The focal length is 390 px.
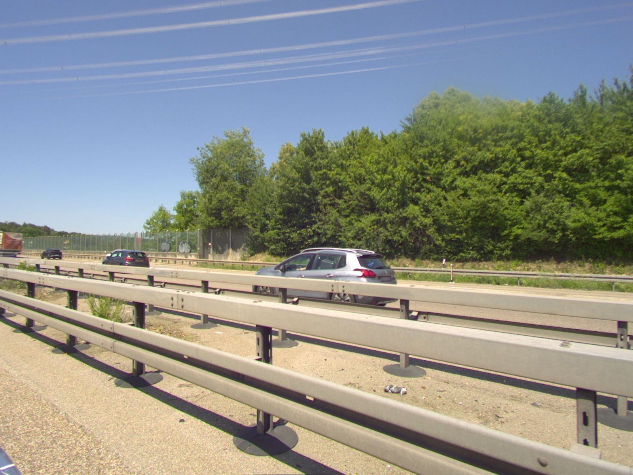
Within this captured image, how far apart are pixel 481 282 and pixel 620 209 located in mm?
21269

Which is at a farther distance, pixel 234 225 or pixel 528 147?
pixel 234 225

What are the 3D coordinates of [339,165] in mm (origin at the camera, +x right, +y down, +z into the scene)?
(1933, -6089, 34724)

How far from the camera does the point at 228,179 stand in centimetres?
3981

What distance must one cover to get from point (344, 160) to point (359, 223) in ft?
20.3

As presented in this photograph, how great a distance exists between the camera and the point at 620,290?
20.4m

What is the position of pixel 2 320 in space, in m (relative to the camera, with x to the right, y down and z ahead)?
(-6.30, 1.61, 7.49)

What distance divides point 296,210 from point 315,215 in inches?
73.0

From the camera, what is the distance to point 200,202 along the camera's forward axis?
46418 millimetres

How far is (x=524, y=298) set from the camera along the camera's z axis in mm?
3900

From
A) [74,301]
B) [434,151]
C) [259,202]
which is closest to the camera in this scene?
[74,301]

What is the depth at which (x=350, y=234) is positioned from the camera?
31.7 metres

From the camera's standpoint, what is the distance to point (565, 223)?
24.2 meters

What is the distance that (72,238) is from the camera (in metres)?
62.1

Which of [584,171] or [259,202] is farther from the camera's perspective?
[259,202]

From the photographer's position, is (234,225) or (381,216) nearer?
(381,216)

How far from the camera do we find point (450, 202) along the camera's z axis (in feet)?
89.3

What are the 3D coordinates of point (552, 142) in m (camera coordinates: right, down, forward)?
(14.84, -5.87, 26.15)

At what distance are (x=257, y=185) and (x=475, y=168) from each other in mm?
19750

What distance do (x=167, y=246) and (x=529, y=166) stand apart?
118 ft

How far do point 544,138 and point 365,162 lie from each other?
1203cm

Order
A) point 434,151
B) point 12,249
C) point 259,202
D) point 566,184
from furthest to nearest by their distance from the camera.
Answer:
point 12,249
point 259,202
point 434,151
point 566,184

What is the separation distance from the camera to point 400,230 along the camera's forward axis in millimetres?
29828
